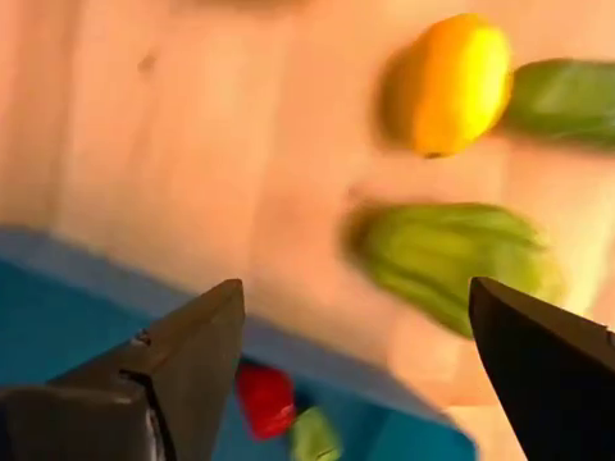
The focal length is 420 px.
how far sideways is the green pepper at (x=455, y=263) from the tool tip
(in metres) No need to be exact. Leave out the unit. Use signs: + is left.
-0.06
How far past the fingertips, in the pointing direction, is the green pepper at (x=455, y=263) (metres)? No need to be exact. Leave out the unit.
0.09
